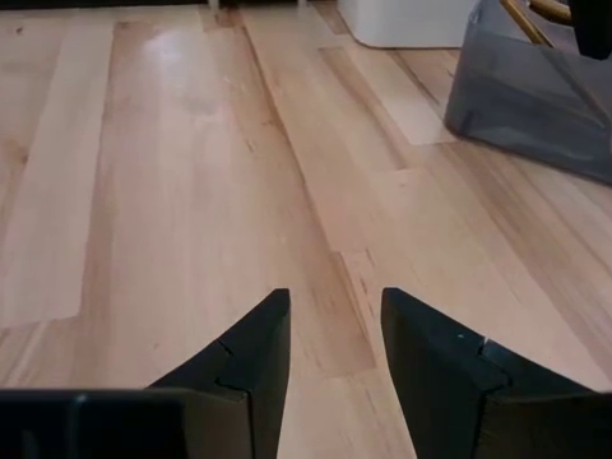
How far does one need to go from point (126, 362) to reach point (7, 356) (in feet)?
0.179

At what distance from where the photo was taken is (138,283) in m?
0.218

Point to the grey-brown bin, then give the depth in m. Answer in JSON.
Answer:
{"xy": [587, 103], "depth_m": 0.278}

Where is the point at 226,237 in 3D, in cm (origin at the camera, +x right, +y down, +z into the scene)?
(-4.7, 0.5, 24.5)

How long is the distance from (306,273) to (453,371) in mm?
164

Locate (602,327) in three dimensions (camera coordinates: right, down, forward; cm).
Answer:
(15.9, 5.2, 22.1)

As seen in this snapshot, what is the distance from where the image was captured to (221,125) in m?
0.322

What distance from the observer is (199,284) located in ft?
0.726

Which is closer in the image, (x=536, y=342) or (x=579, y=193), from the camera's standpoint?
(x=536, y=342)

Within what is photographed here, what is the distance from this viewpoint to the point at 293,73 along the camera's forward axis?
387 mm

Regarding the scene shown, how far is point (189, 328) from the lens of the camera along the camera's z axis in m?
0.203

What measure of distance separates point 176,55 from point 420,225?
0.943ft

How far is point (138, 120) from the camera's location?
0.320m

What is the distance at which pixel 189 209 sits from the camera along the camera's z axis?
259 millimetres

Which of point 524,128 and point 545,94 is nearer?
point 545,94

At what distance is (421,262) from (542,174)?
0.142 m

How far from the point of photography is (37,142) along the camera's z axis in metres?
0.292

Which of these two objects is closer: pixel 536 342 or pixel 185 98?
pixel 536 342
